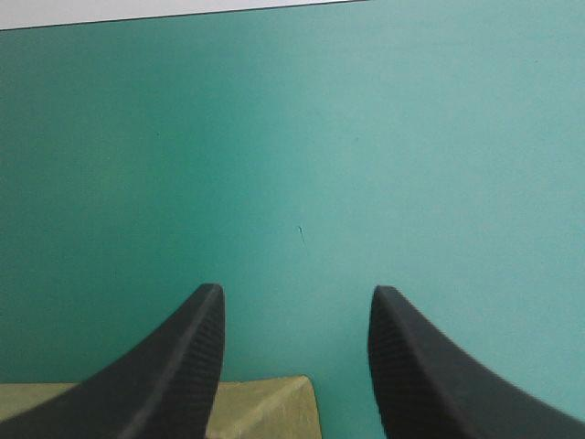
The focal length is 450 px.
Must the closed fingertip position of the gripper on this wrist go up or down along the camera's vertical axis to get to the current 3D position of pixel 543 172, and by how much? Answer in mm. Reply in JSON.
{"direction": "up", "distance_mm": 52}

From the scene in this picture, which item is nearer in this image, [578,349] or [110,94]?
[578,349]

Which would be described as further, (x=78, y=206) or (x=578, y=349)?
(x=78, y=206)

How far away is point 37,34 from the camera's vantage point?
1.582 feet

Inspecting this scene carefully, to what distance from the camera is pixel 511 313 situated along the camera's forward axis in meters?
0.314

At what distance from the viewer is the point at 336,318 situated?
332mm

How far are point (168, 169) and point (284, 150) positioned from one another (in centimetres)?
10.5

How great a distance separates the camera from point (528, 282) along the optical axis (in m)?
0.319

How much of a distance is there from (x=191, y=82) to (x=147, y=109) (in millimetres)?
48

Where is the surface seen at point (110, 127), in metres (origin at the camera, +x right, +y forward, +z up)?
(-0.170, 0.426, 0.066)

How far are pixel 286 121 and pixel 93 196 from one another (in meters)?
0.185

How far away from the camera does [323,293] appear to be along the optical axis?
1.114 feet

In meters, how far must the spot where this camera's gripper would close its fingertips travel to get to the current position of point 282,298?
0.226

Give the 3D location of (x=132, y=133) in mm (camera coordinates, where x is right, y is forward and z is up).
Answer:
(-147, 419, 59)

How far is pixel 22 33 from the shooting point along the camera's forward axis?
48.7cm

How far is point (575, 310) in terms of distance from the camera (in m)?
0.308

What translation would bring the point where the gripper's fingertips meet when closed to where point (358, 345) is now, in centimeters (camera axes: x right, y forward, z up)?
(4.7, 20.1, -7.3)

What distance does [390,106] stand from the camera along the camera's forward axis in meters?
0.384

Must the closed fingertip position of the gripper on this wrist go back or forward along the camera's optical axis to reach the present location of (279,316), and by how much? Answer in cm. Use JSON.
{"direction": "forward", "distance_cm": 21.8}

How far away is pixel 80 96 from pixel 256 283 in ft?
0.857

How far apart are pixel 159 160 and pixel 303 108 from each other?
136 millimetres

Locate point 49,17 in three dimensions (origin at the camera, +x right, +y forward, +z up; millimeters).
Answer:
(-266, 502, 199)

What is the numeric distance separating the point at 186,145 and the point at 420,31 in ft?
0.760

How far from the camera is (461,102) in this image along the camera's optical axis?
1.225 feet
